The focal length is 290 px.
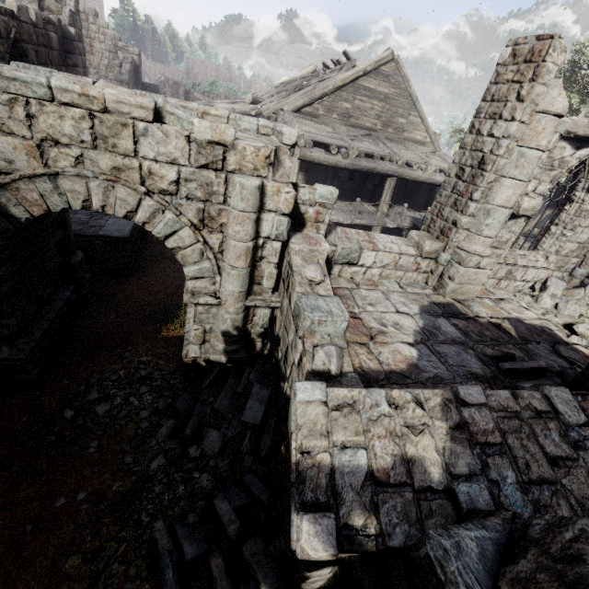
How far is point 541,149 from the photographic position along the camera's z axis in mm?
6113

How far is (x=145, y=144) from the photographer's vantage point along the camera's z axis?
4.13 metres

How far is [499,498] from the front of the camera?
8.15 feet

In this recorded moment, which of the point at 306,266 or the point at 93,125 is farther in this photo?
the point at 306,266

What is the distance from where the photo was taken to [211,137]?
4.23m

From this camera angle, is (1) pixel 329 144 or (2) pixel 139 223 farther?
(1) pixel 329 144

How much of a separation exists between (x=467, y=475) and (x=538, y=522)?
2.47 feet

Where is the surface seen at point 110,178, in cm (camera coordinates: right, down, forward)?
(-261, -165, 418)

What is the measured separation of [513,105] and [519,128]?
48 cm

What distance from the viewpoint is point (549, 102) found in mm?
5762

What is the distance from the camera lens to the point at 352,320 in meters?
5.92

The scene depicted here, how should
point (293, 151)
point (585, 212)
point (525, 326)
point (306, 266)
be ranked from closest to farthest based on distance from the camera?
point (306, 266)
point (525, 326)
point (585, 212)
point (293, 151)

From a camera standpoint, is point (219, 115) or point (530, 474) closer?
point (530, 474)

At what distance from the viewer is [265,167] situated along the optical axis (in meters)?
4.65

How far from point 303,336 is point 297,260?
5.24ft

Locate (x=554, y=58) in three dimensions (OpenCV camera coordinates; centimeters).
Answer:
(484, -439, 548)

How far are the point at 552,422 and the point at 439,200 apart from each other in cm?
636

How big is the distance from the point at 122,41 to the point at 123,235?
22154 millimetres

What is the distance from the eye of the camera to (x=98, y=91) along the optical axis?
3.68 m

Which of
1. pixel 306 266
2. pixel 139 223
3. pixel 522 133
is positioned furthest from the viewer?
pixel 522 133

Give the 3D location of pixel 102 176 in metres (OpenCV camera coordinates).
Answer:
(-2.70, -1.66, 4.14)

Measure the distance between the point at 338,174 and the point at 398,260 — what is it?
8.09 meters

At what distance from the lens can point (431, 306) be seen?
7.15 meters
